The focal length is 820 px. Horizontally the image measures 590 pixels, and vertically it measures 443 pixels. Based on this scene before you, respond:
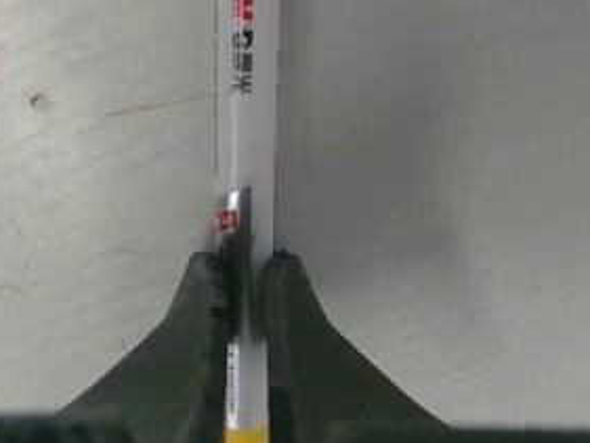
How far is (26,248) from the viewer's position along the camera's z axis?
14.9cm

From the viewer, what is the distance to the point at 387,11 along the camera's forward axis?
0.424 feet

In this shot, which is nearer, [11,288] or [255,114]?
[255,114]

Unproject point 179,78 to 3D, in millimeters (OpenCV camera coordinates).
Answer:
(-19, -24, 134)

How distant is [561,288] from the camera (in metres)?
0.156

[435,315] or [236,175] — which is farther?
[435,315]

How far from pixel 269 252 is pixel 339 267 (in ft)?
0.052

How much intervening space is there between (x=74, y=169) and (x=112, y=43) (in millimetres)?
24

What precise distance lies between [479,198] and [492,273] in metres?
0.016

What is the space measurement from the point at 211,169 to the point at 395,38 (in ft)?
0.126

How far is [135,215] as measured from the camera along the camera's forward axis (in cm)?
14.6

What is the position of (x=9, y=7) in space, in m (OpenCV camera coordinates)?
(-0.046, -0.034, 0.127)

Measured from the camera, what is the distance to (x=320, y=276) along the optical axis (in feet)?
0.503

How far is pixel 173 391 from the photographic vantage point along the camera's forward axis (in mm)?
85

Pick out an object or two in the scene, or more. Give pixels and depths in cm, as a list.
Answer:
- pen [250, 116]: 13.0 cm

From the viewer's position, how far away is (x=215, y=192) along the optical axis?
144 mm

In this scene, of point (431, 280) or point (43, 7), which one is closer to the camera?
point (43, 7)

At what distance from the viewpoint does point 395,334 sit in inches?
6.31
